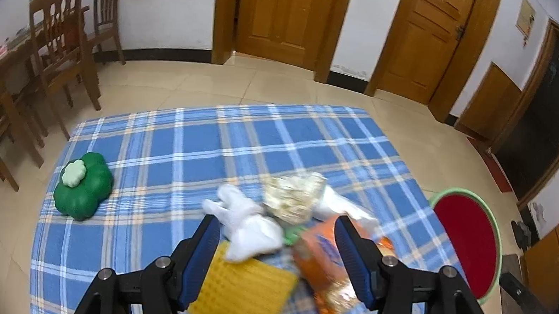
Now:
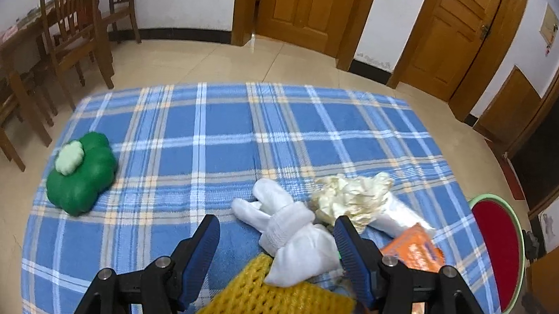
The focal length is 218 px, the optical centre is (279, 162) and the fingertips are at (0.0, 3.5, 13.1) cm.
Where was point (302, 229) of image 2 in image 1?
[250, 219]
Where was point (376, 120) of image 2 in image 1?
[331, 130]
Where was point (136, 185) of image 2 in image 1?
[129, 194]
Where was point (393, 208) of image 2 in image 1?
[333, 202]
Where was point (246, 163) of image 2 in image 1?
[215, 173]
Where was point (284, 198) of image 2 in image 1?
[239, 197]
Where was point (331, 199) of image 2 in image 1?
[272, 195]
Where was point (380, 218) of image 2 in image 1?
[320, 210]
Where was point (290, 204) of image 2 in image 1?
[241, 200]
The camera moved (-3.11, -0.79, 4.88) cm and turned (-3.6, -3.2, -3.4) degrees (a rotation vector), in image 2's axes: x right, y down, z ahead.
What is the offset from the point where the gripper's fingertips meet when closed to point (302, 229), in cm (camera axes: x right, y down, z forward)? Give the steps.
Same point in image 1: (250, 219)
Lens distortion: small
Corrected for the turn = (250, 219) rotated by (3.6, 3.2, 3.4) degrees = (260, 203)
Disparity in x = 260 − 302 = -42 px
Pixels from centre = 260 − 279 = -19 px
Depth = (focal length × move right − pixels from centre × move ahead) ÷ disparity = (218 × (-3.11) − (-19) × 4.88) ÷ (-42) = (-677.98 − (-92.72)) ÷ (-42) = -585.26 ÷ (-42) = 13.9 cm
Right of the camera ≈ 1.5 cm
Down from the camera ≈ 4.5 cm
Offset = (right, down, depth) − fingertips = (1.5, 4.5, 13.9) − (0.0, 3.5, 13.1) = (1.5, 1.0, 0.8) cm
Would the fingertips close on that exact spot? maybe
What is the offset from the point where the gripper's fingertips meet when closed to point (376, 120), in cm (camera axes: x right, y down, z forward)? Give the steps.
Same point in image 1: (331, 130)
Lens distortion: too large to triangulate
Depth by eye ≈ 28.7 cm
Right of the camera ≈ 13.8 cm
Down from the camera ≈ -6.0 cm
Offset = (right, down, depth) − fingertips = (13.8, -6.0, 28.7) − (0.0, 3.5, 13.1) = (13.8, -9.5, 15.6) cm
Would the fingertips close on that exact spot? no
